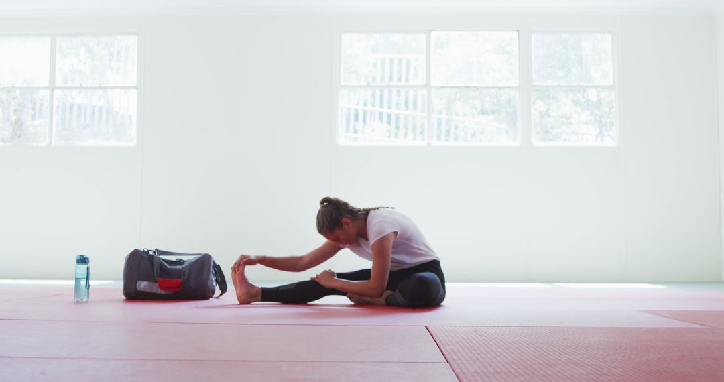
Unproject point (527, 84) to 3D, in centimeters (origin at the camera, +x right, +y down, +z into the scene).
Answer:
(194, -125, 714)

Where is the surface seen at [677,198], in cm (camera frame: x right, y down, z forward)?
(364, 9, 702)

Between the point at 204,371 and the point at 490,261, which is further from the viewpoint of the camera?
the point at 490,261

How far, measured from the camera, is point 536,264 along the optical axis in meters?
6.95

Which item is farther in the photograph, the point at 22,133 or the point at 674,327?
the point at 22,133

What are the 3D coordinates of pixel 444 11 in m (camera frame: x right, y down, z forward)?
(0.97, -2.11, 7.14)

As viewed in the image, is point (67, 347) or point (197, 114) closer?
point (67, 347)

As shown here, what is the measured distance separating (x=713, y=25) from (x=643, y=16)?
823 mm

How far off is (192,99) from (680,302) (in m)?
5.53

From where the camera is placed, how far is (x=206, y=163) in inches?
283

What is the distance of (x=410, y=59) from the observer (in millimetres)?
7215

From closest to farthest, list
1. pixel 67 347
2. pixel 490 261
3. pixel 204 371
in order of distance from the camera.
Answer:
pixel 204 371
pixel 67 347
pixel 490 261

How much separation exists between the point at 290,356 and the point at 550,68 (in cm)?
615

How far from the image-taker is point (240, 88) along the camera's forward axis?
7234mm

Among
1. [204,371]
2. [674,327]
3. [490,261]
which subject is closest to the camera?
[204,371]

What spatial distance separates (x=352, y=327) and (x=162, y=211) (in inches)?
201

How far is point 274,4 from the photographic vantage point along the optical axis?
7.02 meters

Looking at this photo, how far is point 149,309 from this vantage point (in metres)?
3.28

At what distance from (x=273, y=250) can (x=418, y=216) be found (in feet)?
5.67

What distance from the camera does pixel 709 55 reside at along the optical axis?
23.4 feet

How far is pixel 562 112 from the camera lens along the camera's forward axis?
7188 mm

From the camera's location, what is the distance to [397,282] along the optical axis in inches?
138

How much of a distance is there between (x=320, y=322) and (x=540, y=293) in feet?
9.30
